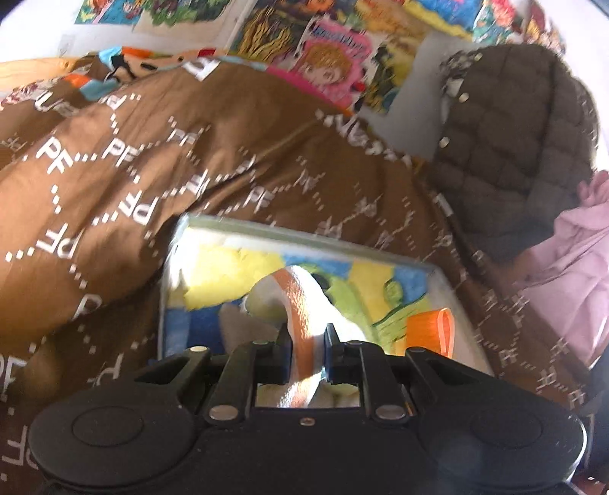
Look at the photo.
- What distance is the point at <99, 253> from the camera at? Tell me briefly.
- It's 16.5 centimetres away.
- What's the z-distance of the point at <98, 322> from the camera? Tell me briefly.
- Around 15.3 centimetres.
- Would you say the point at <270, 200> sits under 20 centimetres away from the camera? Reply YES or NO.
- NO.
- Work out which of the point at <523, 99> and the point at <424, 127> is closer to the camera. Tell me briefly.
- The point at <523, 99> is closer.
